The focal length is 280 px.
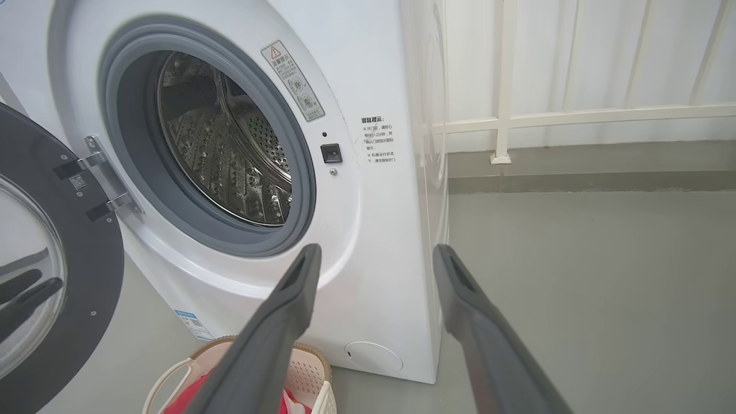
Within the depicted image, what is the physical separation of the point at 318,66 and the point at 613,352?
668 mm

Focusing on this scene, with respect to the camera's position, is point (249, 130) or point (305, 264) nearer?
point (305, 264)

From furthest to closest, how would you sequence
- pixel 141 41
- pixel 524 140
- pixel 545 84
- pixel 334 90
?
pixel 524 140 → pixel 545 84 → pixel 141 41 → pixel 334 90

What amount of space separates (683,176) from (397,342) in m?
1.099

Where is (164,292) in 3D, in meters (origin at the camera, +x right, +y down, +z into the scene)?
(-0.420, 0.183, 0.572)

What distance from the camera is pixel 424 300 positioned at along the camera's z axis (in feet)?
1.196

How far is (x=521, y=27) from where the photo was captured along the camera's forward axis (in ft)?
2.778

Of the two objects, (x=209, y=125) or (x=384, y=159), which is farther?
(x=209, y=125)

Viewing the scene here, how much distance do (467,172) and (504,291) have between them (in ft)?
1.575

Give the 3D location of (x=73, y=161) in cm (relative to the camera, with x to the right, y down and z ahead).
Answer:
(-42.3, -6.3, 38.7)

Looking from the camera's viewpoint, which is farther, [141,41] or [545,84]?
[545,84]

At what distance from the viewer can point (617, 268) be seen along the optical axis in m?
0.650

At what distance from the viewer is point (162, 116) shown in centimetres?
44.7

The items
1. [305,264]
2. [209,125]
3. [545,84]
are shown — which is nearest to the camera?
[305,264]

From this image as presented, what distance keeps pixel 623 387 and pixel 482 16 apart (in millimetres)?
965

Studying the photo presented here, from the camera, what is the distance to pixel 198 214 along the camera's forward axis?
1.578ft

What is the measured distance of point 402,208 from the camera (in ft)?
0.986

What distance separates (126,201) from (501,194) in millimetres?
1042

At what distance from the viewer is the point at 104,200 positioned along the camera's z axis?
1.387 ft

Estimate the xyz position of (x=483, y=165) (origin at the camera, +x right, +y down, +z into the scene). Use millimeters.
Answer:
(430, -146, 1041)

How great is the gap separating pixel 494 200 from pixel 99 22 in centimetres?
105.7

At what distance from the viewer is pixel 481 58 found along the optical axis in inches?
35.48

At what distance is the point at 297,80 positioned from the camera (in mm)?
278
